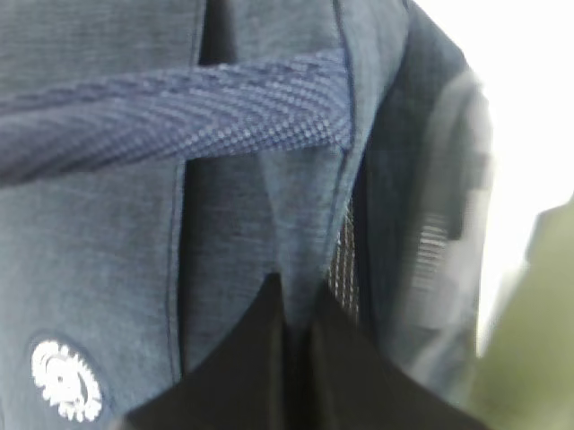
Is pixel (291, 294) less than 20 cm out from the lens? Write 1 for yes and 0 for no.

1

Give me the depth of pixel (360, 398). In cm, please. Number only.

6.5

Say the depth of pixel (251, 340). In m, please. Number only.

0.083

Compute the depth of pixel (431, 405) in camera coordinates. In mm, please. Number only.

63

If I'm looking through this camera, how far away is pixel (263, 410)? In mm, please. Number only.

59

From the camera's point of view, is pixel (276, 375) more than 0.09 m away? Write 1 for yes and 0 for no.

0

